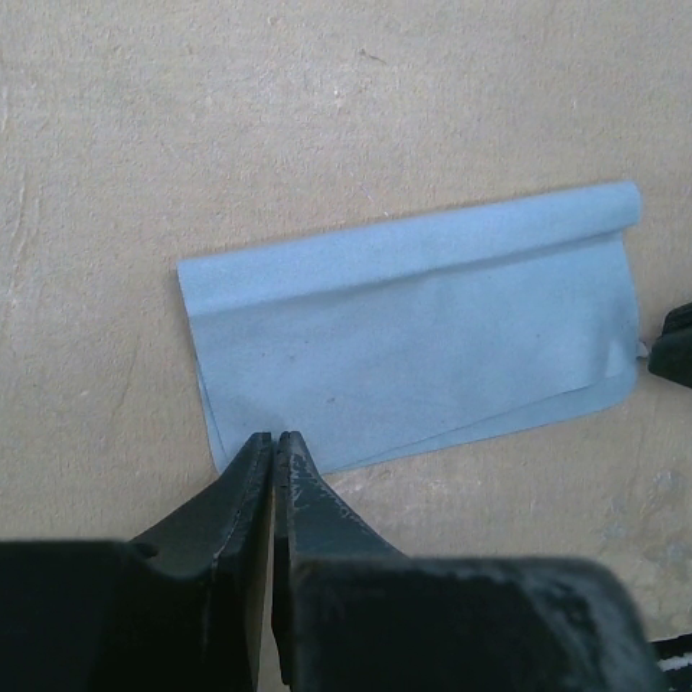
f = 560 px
Tool tip moves 0.01 meters along its heading. Still short of the light blue cleaning cloth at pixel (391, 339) afterwards?
yes
Should the TCP slide left or right to align with the light blue cleaning cloth?
right
